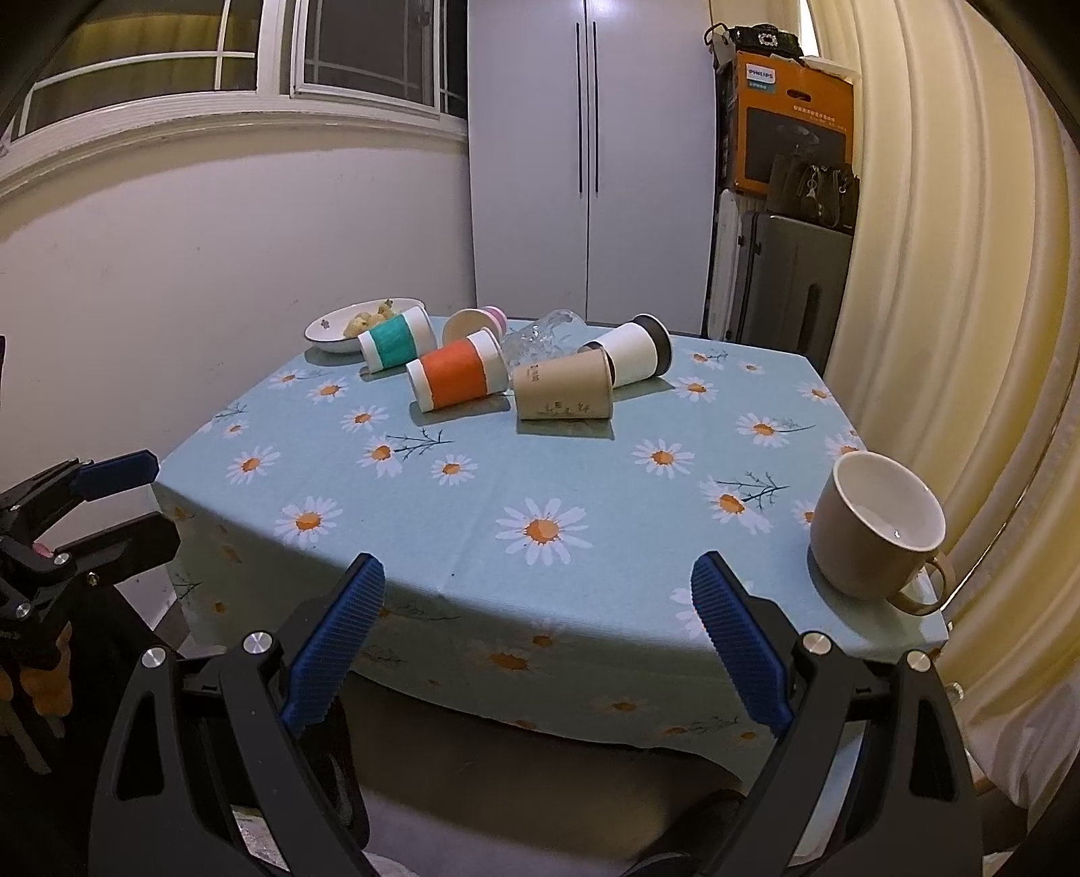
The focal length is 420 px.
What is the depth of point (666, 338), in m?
0.433
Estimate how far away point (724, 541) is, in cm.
27.0
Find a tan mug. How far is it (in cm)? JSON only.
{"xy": [852, 549], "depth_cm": 19.3}
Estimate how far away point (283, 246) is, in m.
0.747
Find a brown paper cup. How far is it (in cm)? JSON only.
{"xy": [572, 388], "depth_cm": 36.7}
